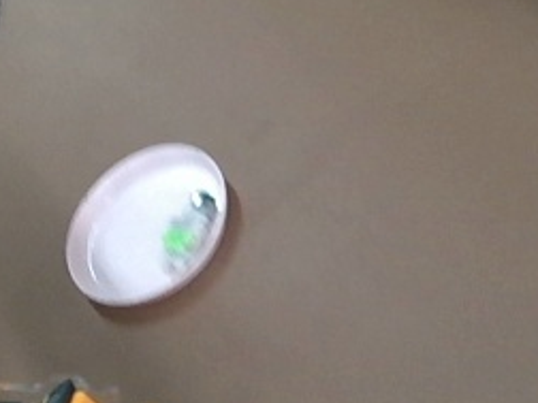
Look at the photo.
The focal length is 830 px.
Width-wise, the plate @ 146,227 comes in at 180 millimetres.
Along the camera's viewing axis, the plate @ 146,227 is 826 millimetres out.
